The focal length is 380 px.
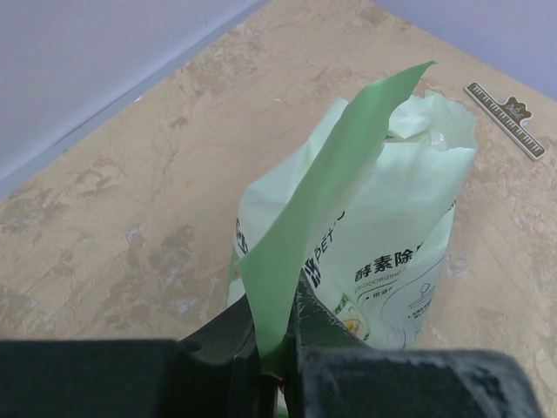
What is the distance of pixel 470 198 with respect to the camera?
0.46 m

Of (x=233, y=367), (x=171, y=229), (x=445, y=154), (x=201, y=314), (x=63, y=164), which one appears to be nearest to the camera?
(x=233, y=367)

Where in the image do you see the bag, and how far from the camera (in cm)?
[383,235], 20.1 cm

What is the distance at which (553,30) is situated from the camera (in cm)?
50.9

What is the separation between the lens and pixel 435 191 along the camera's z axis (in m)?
0.20

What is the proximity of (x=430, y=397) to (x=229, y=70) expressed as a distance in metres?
0.56

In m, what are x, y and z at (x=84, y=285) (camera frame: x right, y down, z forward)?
(-0.196, 0.078, 0.392)

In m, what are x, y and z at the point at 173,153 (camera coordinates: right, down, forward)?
(-0.128, -0.068, 0.471)

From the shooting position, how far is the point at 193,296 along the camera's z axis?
0.39m

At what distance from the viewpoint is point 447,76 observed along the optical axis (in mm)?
564

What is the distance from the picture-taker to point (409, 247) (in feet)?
0.69

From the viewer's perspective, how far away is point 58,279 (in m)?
0.39

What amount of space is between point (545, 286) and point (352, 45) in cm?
43.4

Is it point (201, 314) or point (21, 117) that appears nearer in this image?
point (201, 314)

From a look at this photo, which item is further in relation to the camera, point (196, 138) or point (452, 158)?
point (196, 138)

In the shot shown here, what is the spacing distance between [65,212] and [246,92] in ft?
0.89

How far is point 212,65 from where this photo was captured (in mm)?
546

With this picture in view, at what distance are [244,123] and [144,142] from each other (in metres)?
0.13
